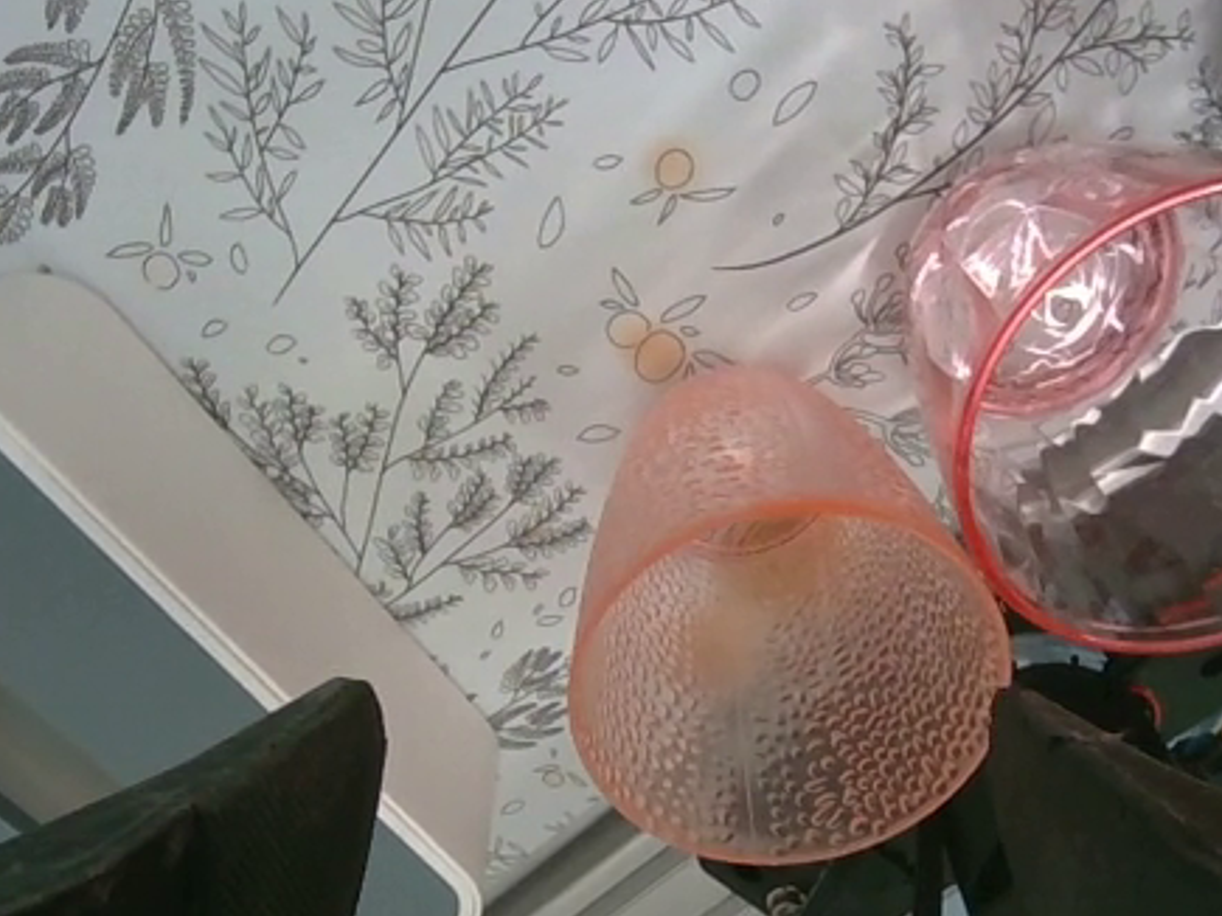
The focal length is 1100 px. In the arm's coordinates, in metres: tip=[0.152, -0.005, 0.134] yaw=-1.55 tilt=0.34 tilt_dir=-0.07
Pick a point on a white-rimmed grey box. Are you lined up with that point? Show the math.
White-rimmed grey box: pixel (37, 597)
Spot straight below the gripper: (670, 435)
Error right in the picture ≈ -0.127 m
Error up in the picture ≈ -0.022 m
Picture right, in the arm's axes = (cos(yaw), sin(yaw)) = (cos(-1.55), sin(-1.55)) = (0.021, -1.000)
Picture up, in the arm's axes = (-sin(yaw), cos(yaw)) = (1.000, 0.021)
Move = error right × picture right + error up × picture up = -0.127 × (0.021, -1.000) + (-0.022) × (1.000, 0.021) = (-0.025, 0.127) m
Target = tip + move = (0.152, -0.005) + (-0.025, 0.127) = (0.127, 0.122) m
Distance to move = √((-0.025)² + 0.127²) = 0.129 m
Lined up (within 0.02 m)? 0.129 ≥ 0.02, so no
